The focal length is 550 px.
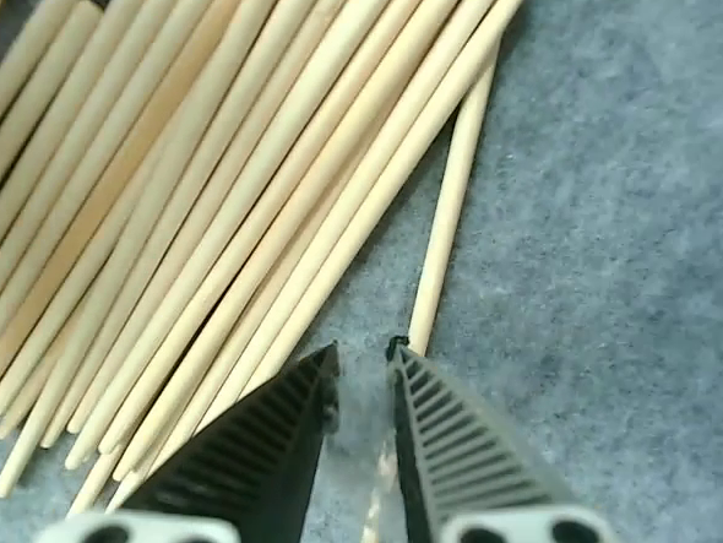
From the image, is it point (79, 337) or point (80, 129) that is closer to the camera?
point (80, 129)

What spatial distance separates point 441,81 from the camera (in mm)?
124

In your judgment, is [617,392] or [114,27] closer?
[114,27]

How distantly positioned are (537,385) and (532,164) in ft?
0.206

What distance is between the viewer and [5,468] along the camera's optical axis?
0.583ft

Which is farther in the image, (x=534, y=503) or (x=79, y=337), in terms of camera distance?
(x=79, y=337)

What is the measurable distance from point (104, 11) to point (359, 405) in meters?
0.119

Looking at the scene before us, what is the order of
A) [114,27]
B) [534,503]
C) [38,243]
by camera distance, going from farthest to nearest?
[38,243]
[114,27]
[534,503]

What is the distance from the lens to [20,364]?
16.3 cm

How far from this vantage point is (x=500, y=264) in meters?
0.143

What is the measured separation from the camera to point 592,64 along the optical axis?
0.122 meters

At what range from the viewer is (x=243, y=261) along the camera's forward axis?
0.478ft

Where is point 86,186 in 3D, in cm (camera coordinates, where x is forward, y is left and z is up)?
(14.0, 6.9, 2.1)

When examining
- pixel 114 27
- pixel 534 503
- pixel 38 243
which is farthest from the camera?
pixel 38 243

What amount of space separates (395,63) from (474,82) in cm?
1.8

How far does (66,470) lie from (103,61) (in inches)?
5.15

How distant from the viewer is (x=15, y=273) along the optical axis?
5.96 inches

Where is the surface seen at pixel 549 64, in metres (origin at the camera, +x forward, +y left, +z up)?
(0.123, -0.041, 0.046)

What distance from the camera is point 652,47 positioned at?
120 millimetres

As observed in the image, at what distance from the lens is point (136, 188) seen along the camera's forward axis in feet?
0.454

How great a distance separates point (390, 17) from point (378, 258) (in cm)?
5.7

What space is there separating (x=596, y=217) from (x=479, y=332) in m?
0.042

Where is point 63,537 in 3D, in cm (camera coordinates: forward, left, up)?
(7.1, 3.9, -3.4)
